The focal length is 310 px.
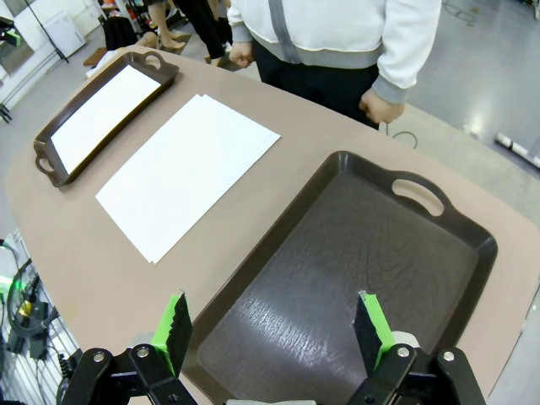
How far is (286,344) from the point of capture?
1.171 feet

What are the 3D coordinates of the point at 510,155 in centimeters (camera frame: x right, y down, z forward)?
(145.4, -32.2, 141.1)

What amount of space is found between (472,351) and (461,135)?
162.0 cm

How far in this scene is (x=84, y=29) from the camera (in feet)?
9.334

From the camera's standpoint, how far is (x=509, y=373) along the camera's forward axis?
297 mm

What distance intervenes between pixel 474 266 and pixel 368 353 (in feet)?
1.129

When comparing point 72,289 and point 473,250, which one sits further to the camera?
point 72,289

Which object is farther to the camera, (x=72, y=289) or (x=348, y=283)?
(x=72, y=289)

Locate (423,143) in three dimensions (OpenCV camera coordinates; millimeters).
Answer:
(867, -366, 1536)

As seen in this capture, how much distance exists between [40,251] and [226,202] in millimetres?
423

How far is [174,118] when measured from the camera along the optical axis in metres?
0.588

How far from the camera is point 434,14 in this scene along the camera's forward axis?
0.383 meters

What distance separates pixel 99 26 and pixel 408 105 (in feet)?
12.310

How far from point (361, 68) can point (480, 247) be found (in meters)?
0.415

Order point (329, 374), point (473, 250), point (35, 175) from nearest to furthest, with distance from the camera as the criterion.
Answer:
point (329, 374) → point (473, 250) → point (35, 175)

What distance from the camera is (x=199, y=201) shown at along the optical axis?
0.483 metres

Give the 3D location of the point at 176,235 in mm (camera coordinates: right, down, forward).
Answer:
(-146, 42, 462)

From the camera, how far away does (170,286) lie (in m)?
0.426

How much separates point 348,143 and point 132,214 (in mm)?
389

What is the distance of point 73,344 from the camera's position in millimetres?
547

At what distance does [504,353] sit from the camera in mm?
294

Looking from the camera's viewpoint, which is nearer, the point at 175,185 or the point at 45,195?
the point at 175,185

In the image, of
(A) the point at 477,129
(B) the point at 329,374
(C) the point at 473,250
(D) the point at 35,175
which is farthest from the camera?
(A) the point at 477,129
